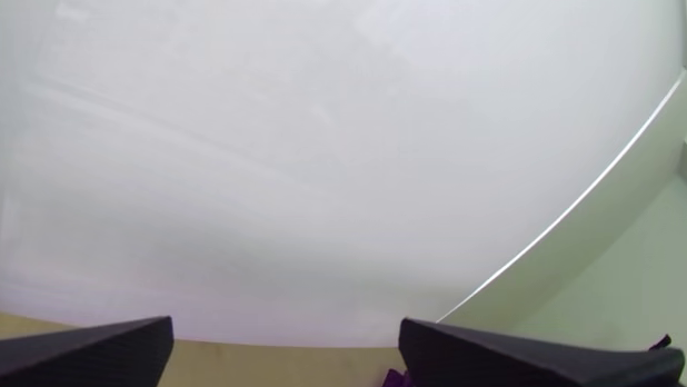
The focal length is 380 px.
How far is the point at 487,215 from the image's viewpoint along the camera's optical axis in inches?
34.38

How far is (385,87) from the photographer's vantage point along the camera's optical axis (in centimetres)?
51.8

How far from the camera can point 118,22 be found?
0.32 metres

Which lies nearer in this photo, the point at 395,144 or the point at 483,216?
the point at 395,144

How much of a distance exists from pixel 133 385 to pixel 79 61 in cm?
38.4

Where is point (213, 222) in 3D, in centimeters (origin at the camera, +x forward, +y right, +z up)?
(55.2, -19.4, -4.3)

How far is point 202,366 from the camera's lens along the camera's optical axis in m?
0.50

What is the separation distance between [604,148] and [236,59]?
103.7 centimetres

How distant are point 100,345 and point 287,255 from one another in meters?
0.62

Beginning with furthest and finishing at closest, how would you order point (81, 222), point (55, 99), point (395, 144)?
1. point (395, 144)
2. point (81, 222)
3. point (55, 99)

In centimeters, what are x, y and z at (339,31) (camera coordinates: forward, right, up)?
(43.5, 0.1, 19.5)

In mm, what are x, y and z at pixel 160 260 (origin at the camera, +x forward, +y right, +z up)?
(554, -289, -105)

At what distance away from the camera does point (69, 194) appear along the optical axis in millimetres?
406

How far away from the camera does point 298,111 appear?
1.602 ft

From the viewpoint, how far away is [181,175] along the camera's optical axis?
473mm

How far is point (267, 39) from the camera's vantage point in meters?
0.41

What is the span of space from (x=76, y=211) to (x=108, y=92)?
185 millimetres

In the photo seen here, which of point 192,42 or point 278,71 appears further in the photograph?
point 278,71

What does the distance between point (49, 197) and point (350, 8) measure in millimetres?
450

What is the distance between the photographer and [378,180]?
0.64 m

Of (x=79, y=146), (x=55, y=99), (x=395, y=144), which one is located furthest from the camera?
(x=395, y=144)

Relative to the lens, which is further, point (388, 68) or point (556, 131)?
point (556, 131)

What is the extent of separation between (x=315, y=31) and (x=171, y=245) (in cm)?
37.6
